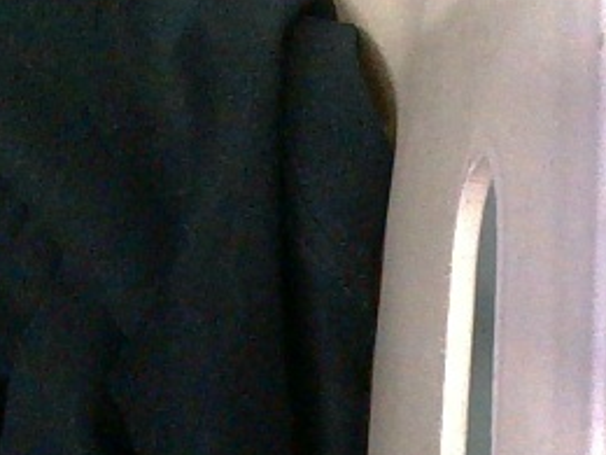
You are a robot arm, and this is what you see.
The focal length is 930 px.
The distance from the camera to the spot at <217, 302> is 19.3cm.
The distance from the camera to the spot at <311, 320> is 19.3cm.
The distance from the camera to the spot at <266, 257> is 19.5cm.
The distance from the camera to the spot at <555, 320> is 7.2cm.
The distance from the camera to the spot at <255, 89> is 20.1cm.
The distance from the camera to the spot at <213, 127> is 20.4cm.
